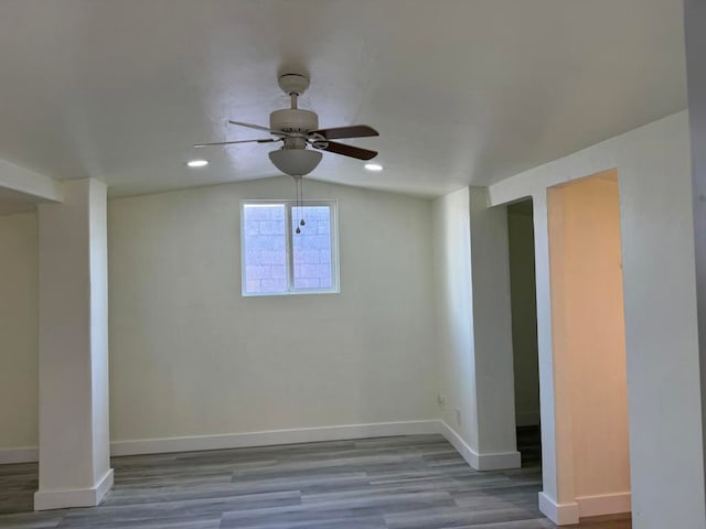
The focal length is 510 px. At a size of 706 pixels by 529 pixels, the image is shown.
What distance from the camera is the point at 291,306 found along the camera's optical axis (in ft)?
16.6

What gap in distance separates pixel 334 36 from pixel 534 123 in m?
1.19

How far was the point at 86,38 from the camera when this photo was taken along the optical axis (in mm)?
1637

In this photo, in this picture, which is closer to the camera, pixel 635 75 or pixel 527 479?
pixel 635 75

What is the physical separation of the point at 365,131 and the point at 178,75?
783mm

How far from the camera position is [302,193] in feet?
16.7

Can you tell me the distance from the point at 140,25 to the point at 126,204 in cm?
354

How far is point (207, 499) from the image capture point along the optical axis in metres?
3.70

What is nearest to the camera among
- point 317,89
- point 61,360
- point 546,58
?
point 546,58

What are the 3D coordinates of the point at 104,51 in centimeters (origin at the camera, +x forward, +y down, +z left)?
(174, -73, 85)

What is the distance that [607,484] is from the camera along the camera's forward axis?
11.0 feet

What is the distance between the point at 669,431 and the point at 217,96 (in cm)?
258

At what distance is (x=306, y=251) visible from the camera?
5.15 meters

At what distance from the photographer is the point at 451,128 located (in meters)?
2.70

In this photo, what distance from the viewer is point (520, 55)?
177cm

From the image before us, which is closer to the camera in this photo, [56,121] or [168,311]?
[56,121]

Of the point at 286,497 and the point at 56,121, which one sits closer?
the point at 56,121

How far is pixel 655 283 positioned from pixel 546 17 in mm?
1472

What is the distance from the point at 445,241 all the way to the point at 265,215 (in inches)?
70.5

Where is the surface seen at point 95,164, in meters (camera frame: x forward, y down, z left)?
(3.36, -0.66, 1.70)

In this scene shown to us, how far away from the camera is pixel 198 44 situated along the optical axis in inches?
70.1

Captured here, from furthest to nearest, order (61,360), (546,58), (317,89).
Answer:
(61,360) → (317,89) → (546,58)

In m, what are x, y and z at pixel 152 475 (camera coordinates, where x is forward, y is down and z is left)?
(4.22, 1.75, 1.66)
